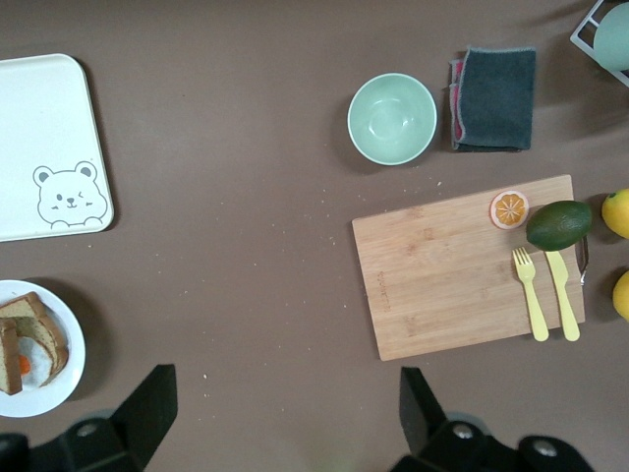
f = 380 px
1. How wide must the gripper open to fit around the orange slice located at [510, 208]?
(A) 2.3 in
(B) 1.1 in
(A)
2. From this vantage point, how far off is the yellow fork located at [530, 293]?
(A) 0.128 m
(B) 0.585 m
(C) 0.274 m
(B)
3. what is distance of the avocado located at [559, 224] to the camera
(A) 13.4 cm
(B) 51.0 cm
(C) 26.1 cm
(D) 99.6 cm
(B)
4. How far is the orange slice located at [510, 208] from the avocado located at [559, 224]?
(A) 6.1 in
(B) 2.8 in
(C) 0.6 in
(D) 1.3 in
(B)
